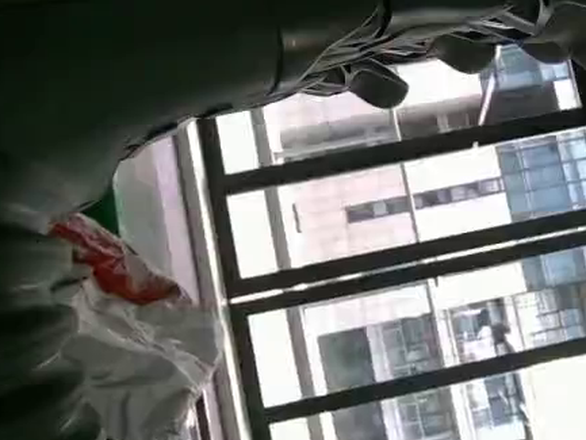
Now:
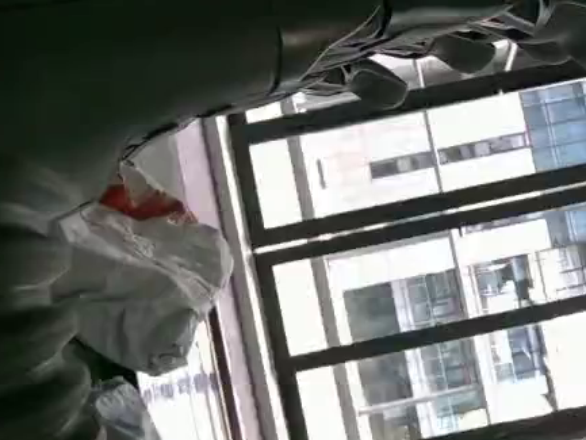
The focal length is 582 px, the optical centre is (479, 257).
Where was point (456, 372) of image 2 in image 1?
[432, 419]
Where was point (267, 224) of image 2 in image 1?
[243, 273]
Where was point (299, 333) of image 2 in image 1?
[273, 385]
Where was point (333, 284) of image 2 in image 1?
[308, 331]
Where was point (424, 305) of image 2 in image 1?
[399, 350]
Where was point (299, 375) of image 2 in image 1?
[273, 427]
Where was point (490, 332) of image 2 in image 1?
[467, 380]
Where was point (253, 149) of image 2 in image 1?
[231, 199]
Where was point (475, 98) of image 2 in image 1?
[450, 150]
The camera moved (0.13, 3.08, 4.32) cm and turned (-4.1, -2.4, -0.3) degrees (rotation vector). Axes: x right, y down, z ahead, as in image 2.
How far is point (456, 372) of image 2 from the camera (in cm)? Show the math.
In image 1: (432, 419)
Lens distortion: small
With the camera's turn undone = (432, 419) rotated by (4.1, 2.4, 0.3) degrees = (456, 374)
Parallax in y = 374 - 372 = 2 px, too small to triangulate
Depth ≈ 270.3 cm
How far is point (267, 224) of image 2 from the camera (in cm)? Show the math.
In image 1: (243, 273)
Lens distortion: small
With the camera's turn undone = (243, 273) rotated by (4.1, 2.4, 0.3) degrees = (271, 230)
Parallax in y = 230 - 224 = 6 px, too small to triangulate
Depth ≈ 276.2 cm
